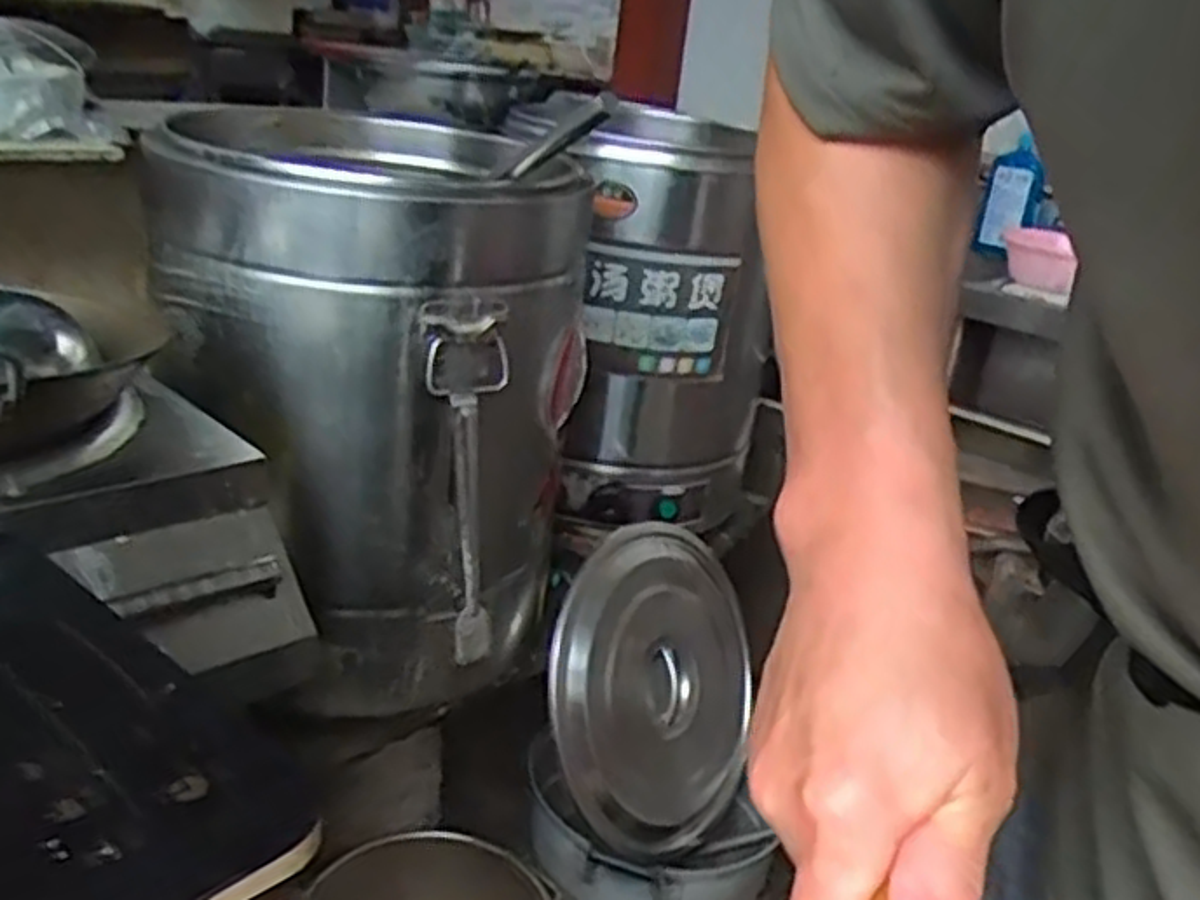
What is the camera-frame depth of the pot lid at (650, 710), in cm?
136.4
